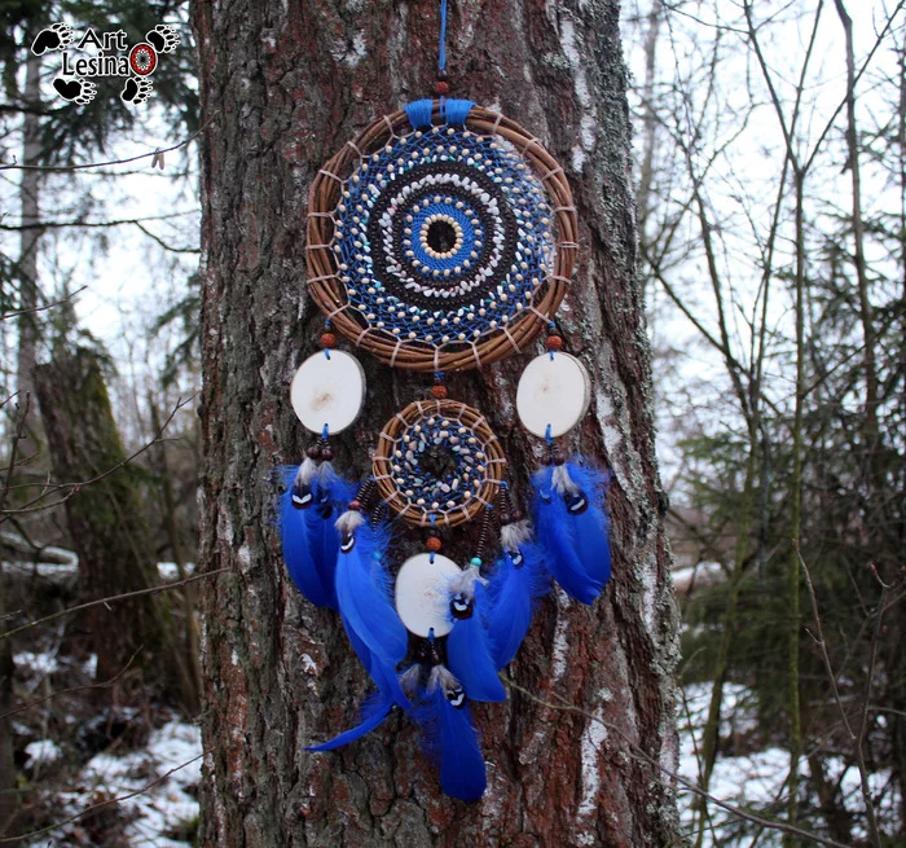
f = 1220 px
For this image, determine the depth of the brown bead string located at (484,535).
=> 92.0 centimetres
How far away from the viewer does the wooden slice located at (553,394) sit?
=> 90.3 centimetres
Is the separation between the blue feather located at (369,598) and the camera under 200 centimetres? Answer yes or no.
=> yes
